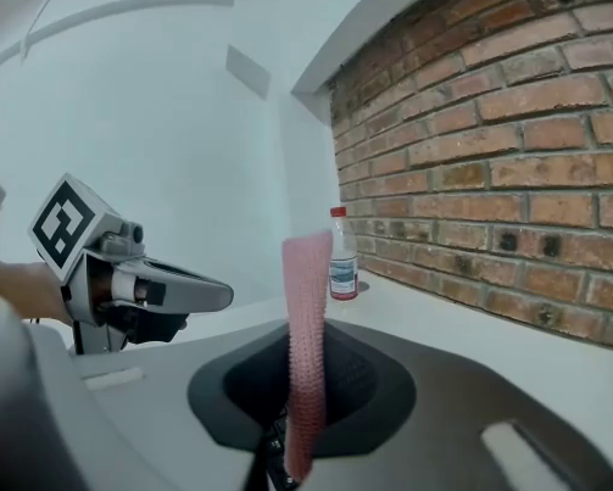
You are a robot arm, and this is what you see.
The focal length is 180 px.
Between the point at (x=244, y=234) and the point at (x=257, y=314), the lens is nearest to the point at (x=257, y=314).
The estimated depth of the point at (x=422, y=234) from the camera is 391 millimeters.
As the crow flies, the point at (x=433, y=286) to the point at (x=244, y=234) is 627 millimeters.
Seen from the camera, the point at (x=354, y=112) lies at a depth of 492 millimeters.
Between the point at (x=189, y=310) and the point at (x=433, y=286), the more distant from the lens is the point at (x=433, y=286).
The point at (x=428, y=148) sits 323 millimeters from the camera.
